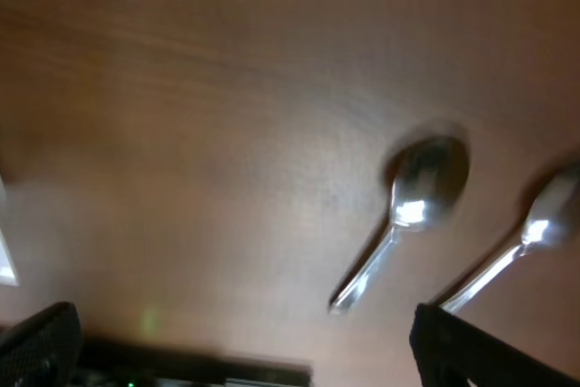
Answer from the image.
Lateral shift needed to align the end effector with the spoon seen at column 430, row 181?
112 mm to the right
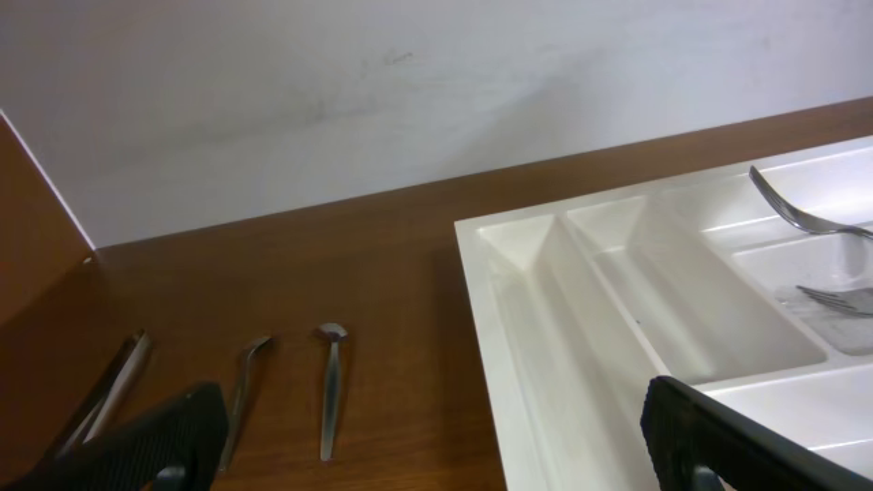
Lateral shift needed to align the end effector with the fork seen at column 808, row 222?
327 mm to the right
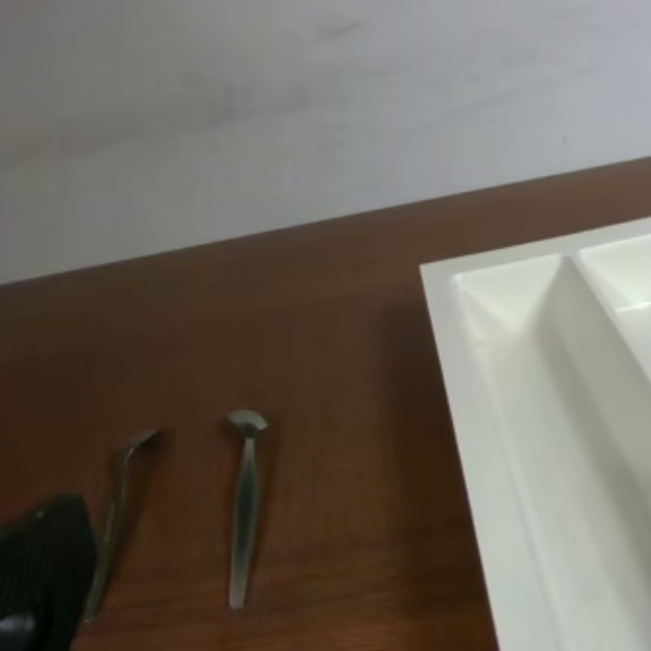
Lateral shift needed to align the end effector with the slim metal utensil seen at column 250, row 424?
91 mm to the left
